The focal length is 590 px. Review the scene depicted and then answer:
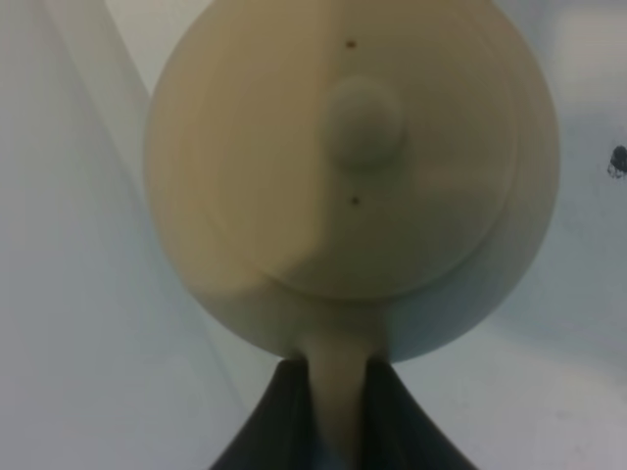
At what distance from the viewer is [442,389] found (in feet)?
0.783

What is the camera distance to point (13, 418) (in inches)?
12.61

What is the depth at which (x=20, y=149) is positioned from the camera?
0.307 metres

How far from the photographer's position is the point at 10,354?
12.43 inches

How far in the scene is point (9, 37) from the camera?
11.86 inches

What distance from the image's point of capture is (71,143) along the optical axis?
1.042ft

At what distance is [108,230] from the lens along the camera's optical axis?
335mm

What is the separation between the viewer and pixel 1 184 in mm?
303

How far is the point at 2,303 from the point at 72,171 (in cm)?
7.7

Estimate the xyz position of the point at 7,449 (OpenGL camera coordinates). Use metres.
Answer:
(-0.168, -0.114, -0.323)

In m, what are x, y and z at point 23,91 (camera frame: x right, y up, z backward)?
(-0.151, 0.075, -0.306)

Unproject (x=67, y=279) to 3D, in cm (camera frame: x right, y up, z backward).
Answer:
(-13.7, -2.3, -32.6)

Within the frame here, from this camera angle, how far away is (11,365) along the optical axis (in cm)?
31.6
